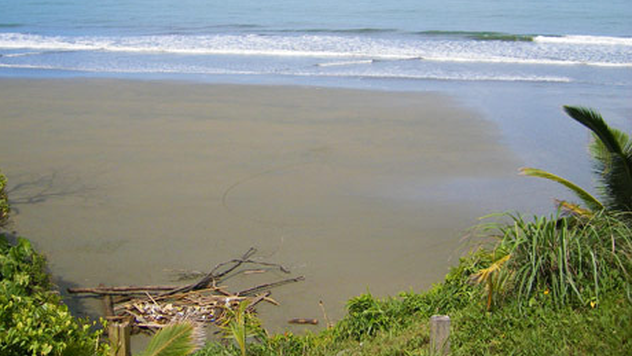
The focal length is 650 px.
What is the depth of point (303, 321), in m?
6.508
